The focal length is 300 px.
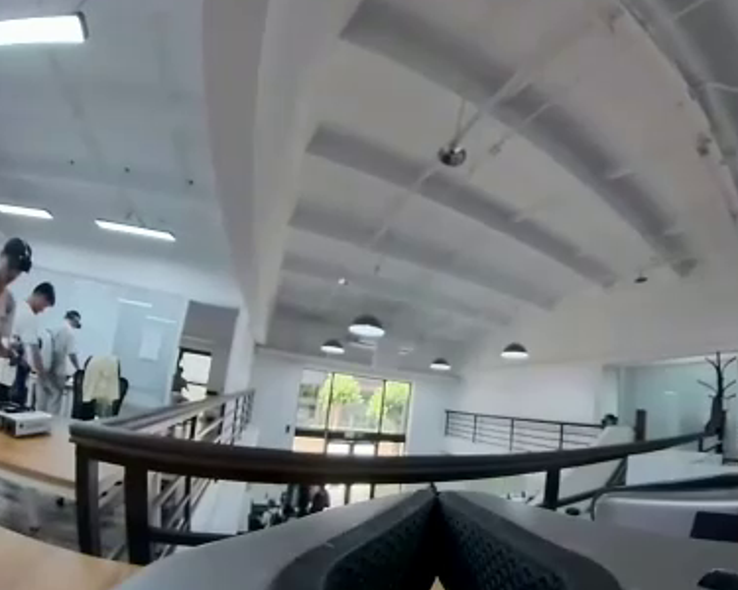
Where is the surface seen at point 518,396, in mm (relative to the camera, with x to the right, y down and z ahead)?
(3053, 2059, 5369)

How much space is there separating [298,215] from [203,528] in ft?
12.392

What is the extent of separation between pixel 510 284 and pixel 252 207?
4575mm

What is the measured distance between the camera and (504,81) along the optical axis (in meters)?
2.017

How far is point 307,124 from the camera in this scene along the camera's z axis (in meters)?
2.909

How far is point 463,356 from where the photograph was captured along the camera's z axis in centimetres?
657.6

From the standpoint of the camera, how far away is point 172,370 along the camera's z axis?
4074 mm

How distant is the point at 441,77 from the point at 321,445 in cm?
636.1

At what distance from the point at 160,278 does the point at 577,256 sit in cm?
649.0

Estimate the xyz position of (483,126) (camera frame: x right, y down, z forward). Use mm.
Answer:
(973, -1579, 2478)

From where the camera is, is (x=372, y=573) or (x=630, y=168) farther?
(x=630, y=168)

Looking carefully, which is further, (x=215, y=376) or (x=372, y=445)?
(x=372, y=445)

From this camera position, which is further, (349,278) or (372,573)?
(349,278)

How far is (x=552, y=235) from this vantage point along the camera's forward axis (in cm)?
378.2

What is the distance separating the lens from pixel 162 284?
4.365 m

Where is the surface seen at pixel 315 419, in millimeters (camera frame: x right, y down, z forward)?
(-1196, 2611, 6029)

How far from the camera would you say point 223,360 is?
14.578ft

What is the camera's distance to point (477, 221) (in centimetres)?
357.6

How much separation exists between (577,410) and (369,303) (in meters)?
4.648

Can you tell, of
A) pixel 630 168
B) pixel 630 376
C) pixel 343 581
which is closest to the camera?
pixel 343 581

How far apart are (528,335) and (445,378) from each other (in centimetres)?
211.5

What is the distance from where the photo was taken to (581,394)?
4349 millimetres

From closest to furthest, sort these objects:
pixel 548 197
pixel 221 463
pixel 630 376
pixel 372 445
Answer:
pixel 221 463, pixel 548 197, pixel 630 376, pixel 372 445
